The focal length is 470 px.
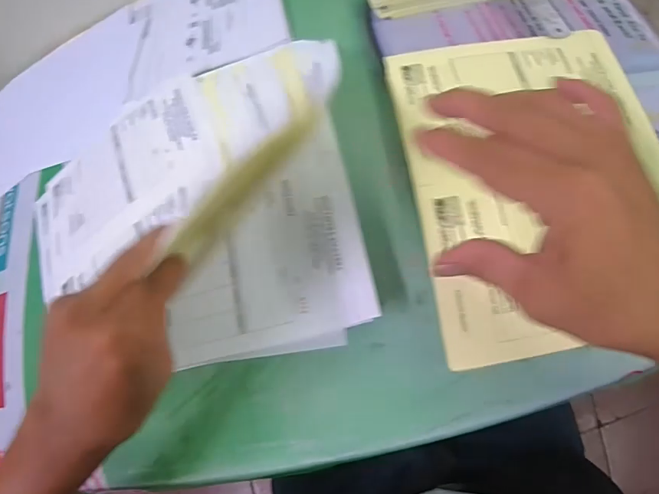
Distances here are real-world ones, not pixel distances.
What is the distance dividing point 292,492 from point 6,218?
46.9cm

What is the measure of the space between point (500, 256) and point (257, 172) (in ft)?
0.389

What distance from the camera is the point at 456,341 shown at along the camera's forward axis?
30.0 cm

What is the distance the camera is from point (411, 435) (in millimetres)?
303

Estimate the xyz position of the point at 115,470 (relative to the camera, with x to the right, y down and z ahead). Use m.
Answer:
(-0.180, 0.182, 0.328)

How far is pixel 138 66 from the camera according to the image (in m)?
0.500

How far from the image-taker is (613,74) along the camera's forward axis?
0.345 m

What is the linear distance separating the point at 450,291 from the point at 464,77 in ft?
0.640

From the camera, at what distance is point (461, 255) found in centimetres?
21.6

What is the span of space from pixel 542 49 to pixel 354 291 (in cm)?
28.5

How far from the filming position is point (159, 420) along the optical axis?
34.0 cm

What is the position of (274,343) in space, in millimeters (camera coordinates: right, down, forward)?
(-39, 69, 329)

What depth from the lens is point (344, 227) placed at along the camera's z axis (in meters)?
0.340

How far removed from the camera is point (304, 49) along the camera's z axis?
40.2 centimetres

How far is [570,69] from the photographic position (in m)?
0.363

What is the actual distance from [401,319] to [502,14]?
0.342 m

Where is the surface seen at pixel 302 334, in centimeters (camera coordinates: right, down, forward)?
(-1.9, 6.1, 32.6)
